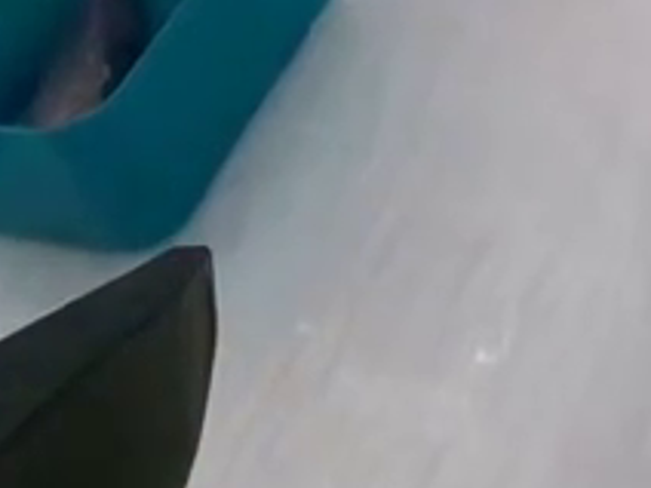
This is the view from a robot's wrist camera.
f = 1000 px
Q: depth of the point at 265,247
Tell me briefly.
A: I'd say 34.5 cm.
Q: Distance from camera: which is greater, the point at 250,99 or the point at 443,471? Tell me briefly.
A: Looks like the point at 250,99.
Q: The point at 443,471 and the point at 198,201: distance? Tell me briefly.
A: Looks like 14.6 cm.
